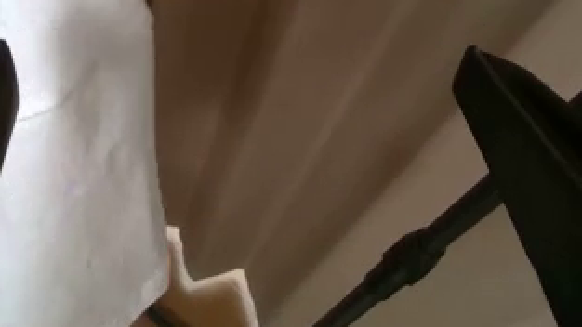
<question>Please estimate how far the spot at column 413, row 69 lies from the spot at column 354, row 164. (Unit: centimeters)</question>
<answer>about 19.1 cm</answer>
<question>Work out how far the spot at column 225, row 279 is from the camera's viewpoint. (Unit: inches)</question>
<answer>about 50.6 in</answer>
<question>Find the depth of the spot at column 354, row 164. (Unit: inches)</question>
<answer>about 31.8 in</answer>
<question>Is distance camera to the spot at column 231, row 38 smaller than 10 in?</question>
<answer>no</answer>
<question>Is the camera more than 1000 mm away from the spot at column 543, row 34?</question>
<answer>no</answer>
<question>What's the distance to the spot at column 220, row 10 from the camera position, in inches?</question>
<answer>about 29.8 in</answer>
